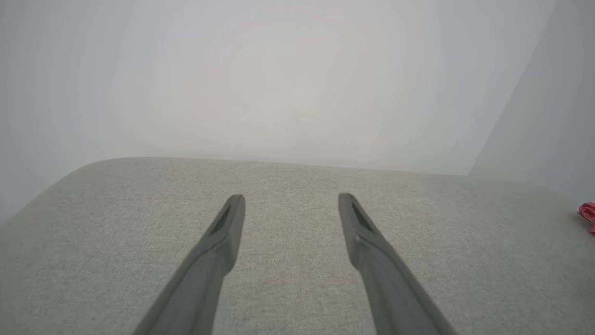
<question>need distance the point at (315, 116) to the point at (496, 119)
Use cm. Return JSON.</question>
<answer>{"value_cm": 56.3}</answer>
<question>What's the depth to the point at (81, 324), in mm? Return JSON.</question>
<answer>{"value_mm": 177}</answer>
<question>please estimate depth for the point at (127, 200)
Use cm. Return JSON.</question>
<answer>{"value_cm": 31.5}</answer>
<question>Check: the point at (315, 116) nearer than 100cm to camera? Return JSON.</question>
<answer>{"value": true}</answer>
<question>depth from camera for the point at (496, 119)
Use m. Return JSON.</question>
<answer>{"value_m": 0.685}</answer>
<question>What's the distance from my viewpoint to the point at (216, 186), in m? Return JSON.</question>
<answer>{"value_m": 0.361}</answer>
